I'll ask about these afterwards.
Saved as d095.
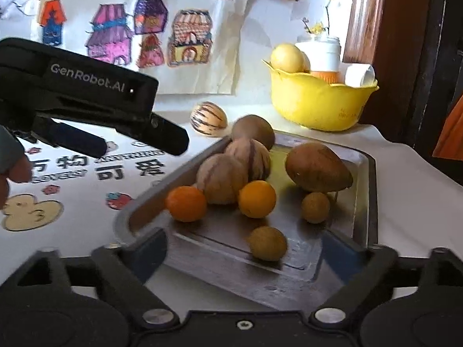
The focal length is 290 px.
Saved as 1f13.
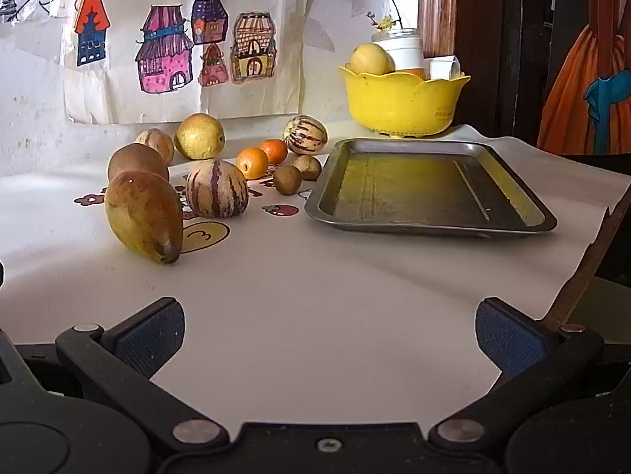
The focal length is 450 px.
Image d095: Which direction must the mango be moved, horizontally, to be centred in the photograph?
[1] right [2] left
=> 2
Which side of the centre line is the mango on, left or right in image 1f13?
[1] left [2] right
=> 1
